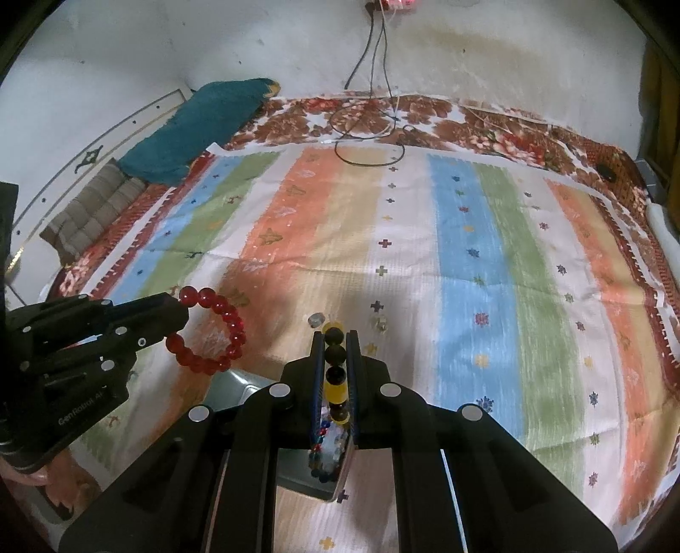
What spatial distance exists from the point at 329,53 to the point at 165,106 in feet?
2.412

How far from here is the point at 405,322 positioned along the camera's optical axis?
0.309m

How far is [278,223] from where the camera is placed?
44.6cm

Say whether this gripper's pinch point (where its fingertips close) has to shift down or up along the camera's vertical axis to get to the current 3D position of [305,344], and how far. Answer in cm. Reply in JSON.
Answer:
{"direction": "down", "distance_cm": 4.2}

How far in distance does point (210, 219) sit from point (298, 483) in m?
0.484

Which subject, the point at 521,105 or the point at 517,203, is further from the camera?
the point at 521,105

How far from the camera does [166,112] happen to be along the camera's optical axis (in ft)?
2.570

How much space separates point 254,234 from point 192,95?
1.063 metres

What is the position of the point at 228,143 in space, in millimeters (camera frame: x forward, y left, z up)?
(730, 369, 450)

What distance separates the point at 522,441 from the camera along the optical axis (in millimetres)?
193

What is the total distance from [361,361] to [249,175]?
1.976 feet

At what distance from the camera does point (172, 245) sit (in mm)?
448

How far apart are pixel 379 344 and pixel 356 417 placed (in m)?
0.230

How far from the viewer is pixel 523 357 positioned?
0.257 meters

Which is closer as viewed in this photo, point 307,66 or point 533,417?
point 533,417

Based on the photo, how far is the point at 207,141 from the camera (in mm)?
674

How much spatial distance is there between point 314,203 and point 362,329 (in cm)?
27.0

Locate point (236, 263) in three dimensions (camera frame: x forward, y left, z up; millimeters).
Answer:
(393, 162, 24)

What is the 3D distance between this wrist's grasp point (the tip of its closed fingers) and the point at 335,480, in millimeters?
174

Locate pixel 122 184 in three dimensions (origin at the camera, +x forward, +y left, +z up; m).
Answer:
(0.599, 0.714, 0.311)

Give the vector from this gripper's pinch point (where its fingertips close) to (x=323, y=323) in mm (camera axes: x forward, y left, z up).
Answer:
(192, 20, -19)

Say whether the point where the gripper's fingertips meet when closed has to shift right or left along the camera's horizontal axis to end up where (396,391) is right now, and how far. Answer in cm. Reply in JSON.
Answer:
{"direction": "right", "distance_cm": 1.8}

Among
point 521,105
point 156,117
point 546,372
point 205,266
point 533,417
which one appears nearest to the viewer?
point 533,417

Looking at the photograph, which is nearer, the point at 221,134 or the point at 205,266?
the point at 205,266

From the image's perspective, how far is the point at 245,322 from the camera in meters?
0.325

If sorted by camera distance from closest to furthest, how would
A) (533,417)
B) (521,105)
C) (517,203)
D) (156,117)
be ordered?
(533,417) < (517,203) < (521,105) < (156,117)

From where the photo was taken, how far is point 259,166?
1.960ft
